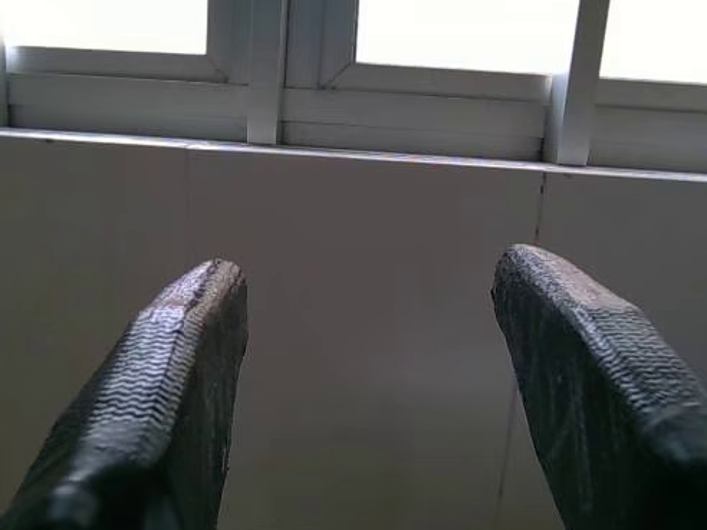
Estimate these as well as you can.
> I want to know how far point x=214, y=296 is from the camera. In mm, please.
approximately 83mm
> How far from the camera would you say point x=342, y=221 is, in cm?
approximately 32.3cm
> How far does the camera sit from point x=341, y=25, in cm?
approximately 37.5cm
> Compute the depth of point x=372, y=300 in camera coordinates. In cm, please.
approximately 33.3cm
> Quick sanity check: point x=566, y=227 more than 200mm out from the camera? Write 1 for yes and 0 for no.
1
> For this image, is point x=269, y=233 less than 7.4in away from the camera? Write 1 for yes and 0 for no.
0
